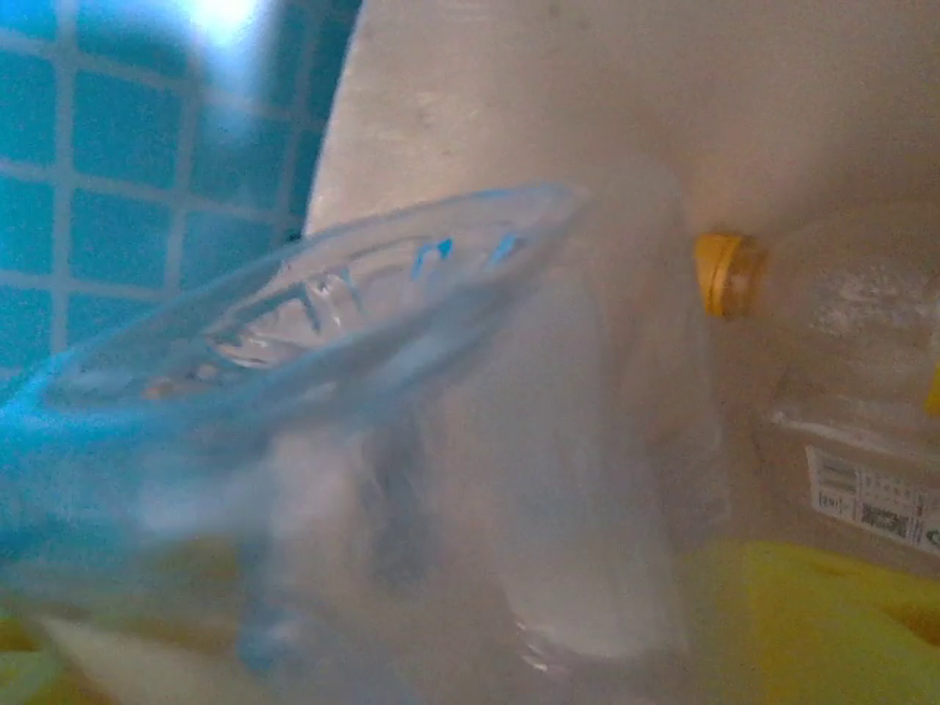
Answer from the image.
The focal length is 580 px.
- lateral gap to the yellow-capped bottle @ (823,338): right by 0.124 m
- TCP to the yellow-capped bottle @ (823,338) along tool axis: 0.118 m
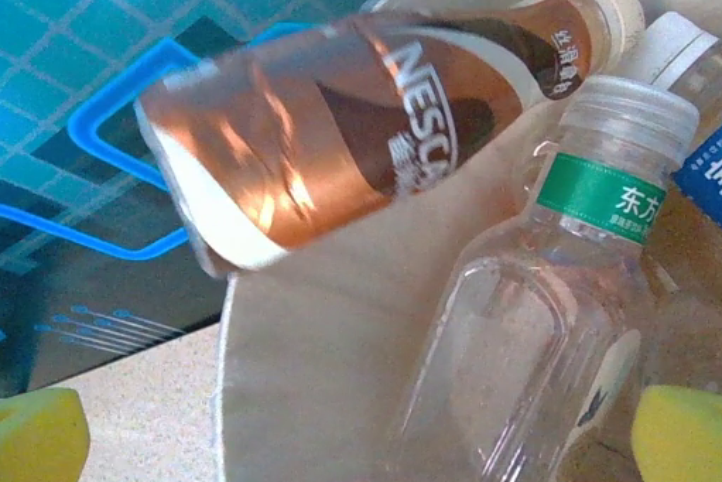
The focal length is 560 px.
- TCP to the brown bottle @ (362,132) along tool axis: 0.059 m
